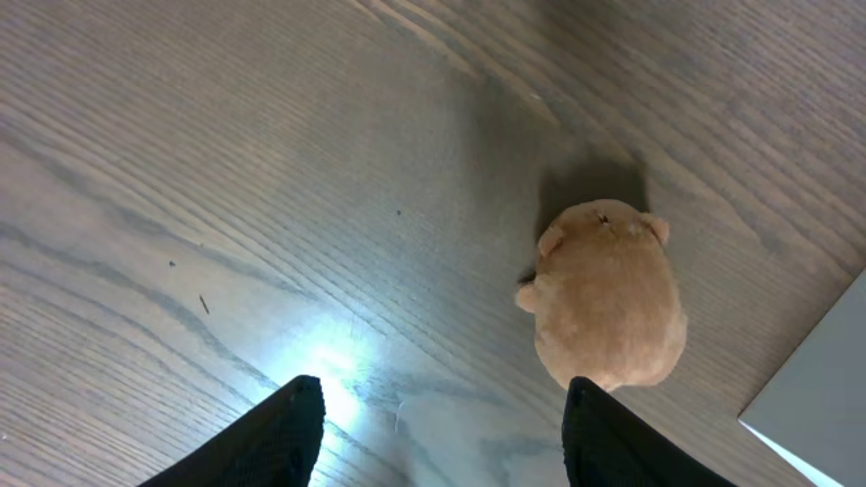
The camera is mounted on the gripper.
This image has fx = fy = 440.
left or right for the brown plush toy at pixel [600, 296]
Right.
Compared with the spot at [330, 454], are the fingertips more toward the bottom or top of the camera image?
Top.
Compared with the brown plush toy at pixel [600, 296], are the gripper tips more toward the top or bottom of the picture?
Bottom.
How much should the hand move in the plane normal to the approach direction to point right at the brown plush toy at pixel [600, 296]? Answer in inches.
3.2 inches to the right, 1.9 inches down.
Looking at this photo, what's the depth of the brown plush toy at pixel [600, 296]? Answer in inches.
8.6 inches.
